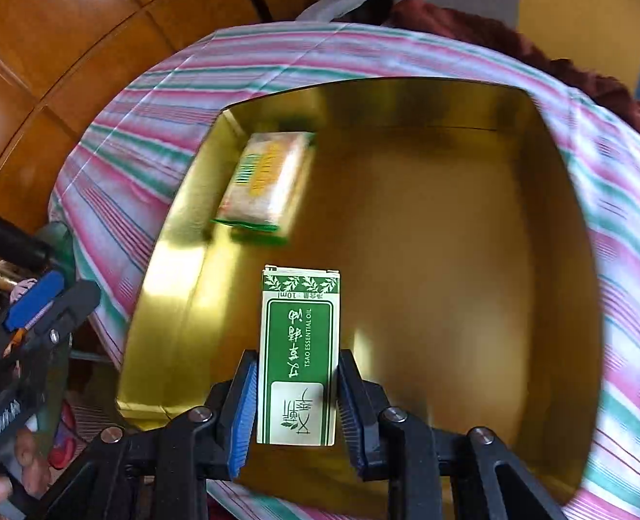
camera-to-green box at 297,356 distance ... 10.3cm
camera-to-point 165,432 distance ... 6.1cm
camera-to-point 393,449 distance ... 6.5cm
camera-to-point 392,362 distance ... 15.6cm
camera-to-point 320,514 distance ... 12.9cm
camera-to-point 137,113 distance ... 31.7cm
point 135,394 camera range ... 12.8cm
